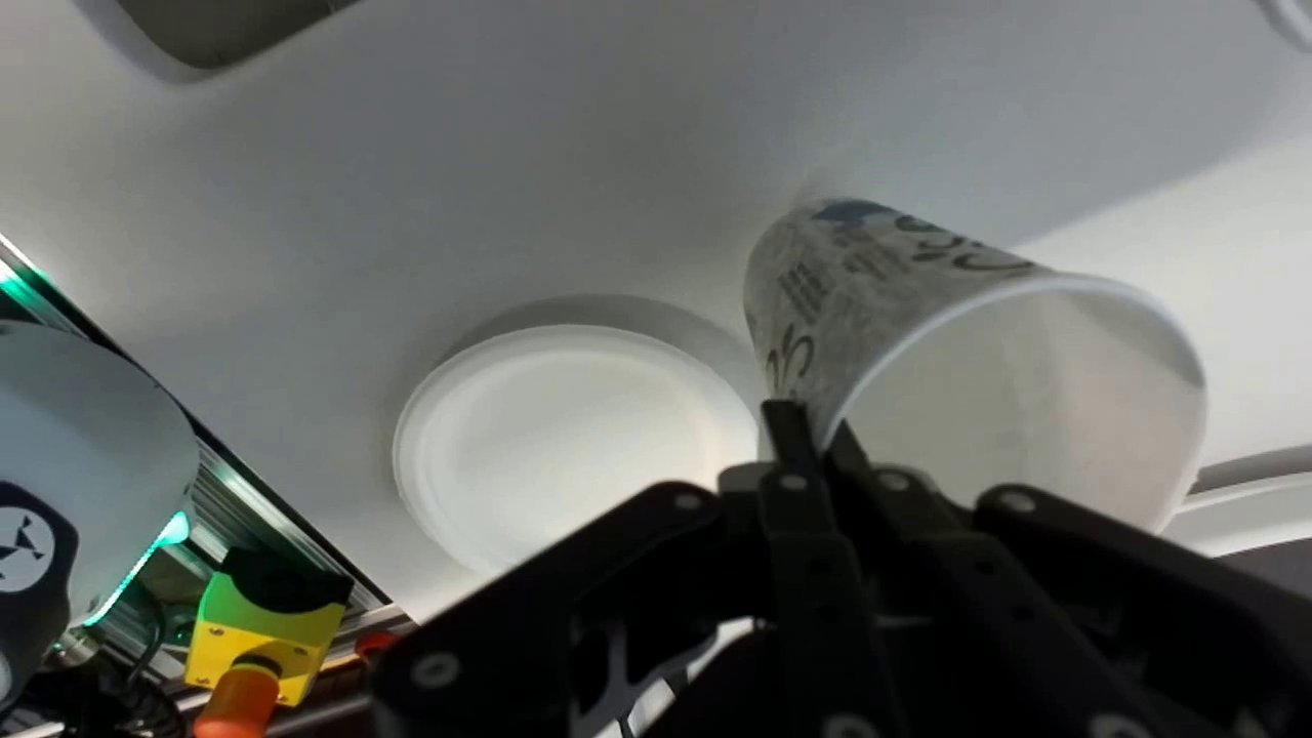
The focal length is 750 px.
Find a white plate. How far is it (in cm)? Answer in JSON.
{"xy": [571, 413], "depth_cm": 30.7}
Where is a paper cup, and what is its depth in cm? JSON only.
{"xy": [936, 314], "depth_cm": 13.9}
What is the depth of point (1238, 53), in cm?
23.6
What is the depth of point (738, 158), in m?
0.25
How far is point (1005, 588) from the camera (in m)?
0.09
